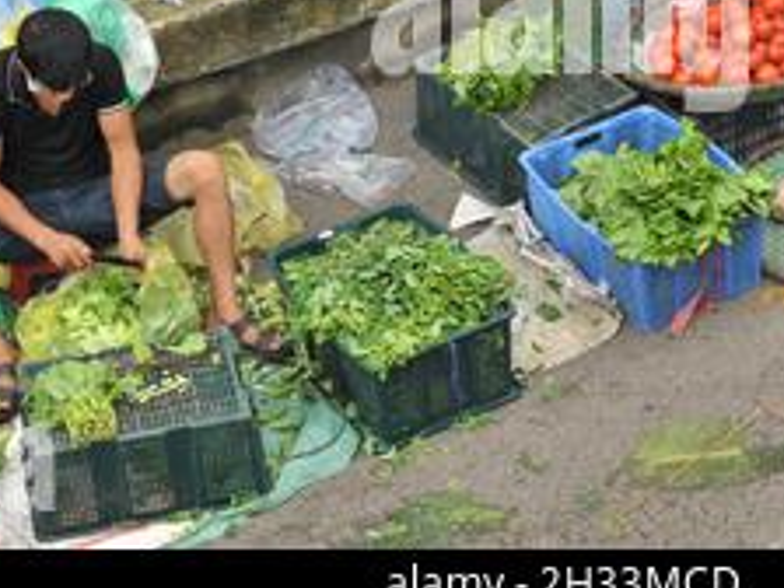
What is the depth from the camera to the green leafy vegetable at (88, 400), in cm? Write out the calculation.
Edges: (26, 381), (140, 381)
True size parallel to the image plane ≈ 34.1 cm
Apparent size = 140 - 26 = 114 px
Focal length ≈ 2470 px
Depth = focal length · true size / apparent size = 2470 · 34.1 / 114 = 738.8 cm
